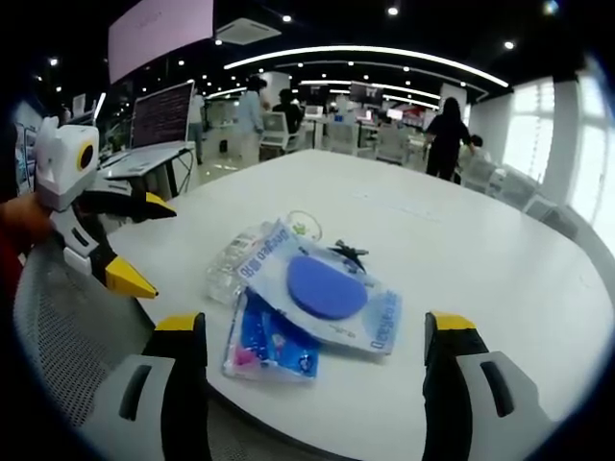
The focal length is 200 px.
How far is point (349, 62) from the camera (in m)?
3.90
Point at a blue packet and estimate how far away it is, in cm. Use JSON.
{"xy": [269, 347], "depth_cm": 16.9}
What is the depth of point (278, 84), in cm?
477.5
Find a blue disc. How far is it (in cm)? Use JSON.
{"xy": [328, 288], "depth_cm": 24.6}
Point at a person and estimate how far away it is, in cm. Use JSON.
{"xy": [448, 134], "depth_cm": 172.1}
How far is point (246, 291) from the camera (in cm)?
26.1
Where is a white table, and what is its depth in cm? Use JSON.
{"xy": [461, 251], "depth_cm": 38.0}
